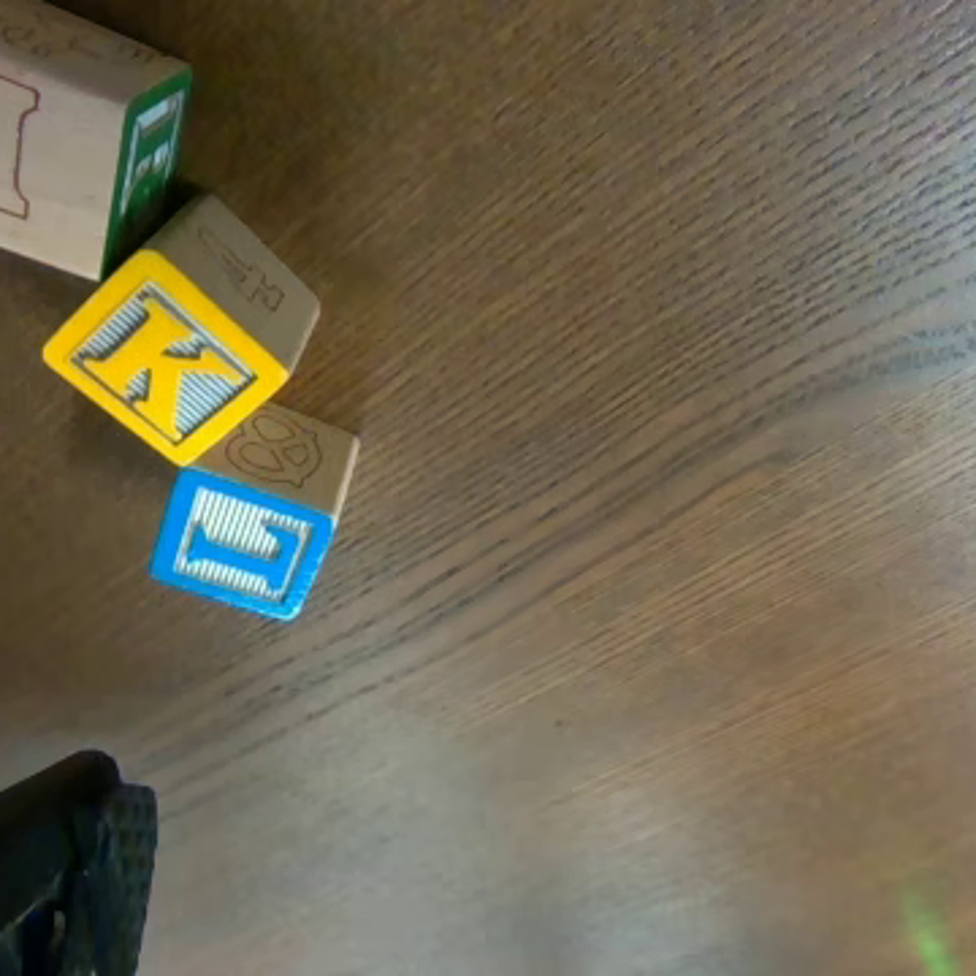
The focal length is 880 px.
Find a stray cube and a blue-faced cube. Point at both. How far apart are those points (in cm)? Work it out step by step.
Stray cube: pixel (39, 104), depth ~ 12.2 cm
Blue-faced cube: pixel (256, 505), depth ~ 16.5 cm
Difference in the image plane ~ 6.0 cm
Depth difference = 16.5 - 12.2 = 4.3 cm
Distance = sqrt(difference in the image plane**2 + depth difference**2) = sqrt(6.0**2 + 4.3**2) = 7.4 cm
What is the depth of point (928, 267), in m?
0.175
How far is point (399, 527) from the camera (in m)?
0.207
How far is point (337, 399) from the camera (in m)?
0.187
